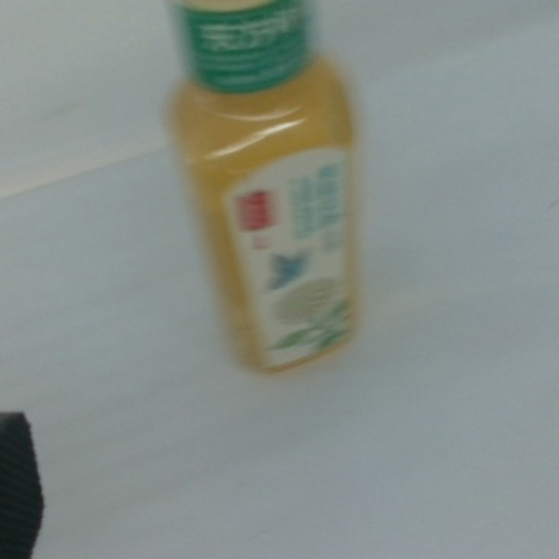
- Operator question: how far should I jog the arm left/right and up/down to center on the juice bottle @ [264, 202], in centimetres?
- You point straight at the juice bottle @ [264, 202] after moving 0.9 cm left and 1.2 cm up.
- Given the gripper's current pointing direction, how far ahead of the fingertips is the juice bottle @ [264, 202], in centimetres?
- In the pointing direction, the distance still to close between the jaws and the juice bottle @ [264, 202] is 13.0 cm.
